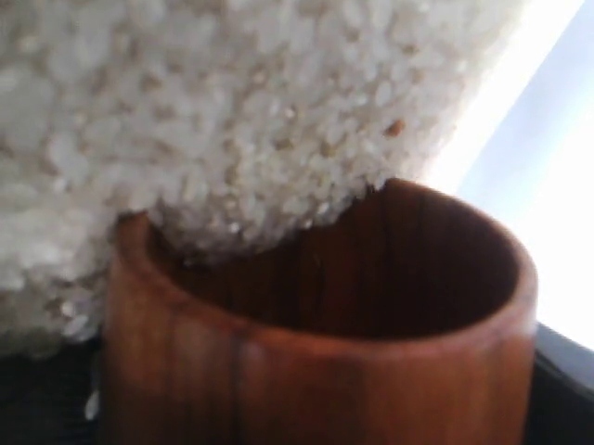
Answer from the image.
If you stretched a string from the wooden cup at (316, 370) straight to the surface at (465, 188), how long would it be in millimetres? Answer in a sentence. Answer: The wooden cup at (316, 370) and the surface at (465, 188) are 328 mm apart.
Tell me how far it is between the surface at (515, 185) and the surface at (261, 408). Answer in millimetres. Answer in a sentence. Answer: As the crow flies, the surface at (515, 185) to the surface at (261, 408) is 325 mm.
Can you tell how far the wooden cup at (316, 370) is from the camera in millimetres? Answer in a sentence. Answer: From the lens, the wooden cup at (316, 370) is about 55 mm away.
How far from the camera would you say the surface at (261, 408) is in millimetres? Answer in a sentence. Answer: In this image, the depth of the surface at (261, 408) is roughly 58 mm.
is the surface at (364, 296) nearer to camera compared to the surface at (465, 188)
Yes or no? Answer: Yes
